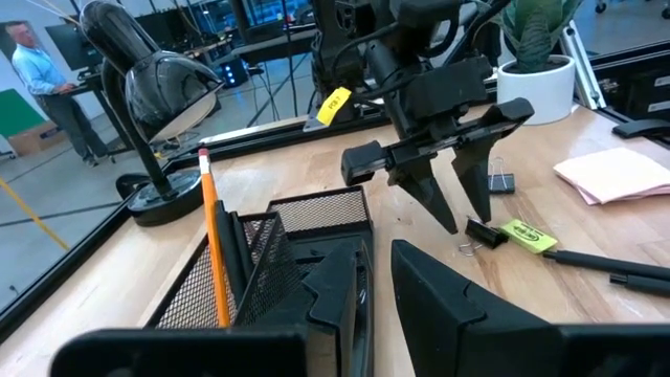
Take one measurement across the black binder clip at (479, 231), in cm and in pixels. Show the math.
Physical span ≈ 3.4 cm
Endpoints: (467, 225), (501, 242)
Span in the image = sqrt((501 - 467)^2 + (242 - 225)^2) = 38 px
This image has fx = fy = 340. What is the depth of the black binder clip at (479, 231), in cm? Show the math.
Depth = focal length * physical span / span in the image = 340 * 3.4 / 38 = 30.4 cm
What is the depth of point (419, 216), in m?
0.367
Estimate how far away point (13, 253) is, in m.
2.547
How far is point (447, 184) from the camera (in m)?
0.405
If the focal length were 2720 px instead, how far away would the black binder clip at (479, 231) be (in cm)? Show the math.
Depth = focal length * physical span / span in the image = 2720 * 3.4 / 38 = 243.4 cm
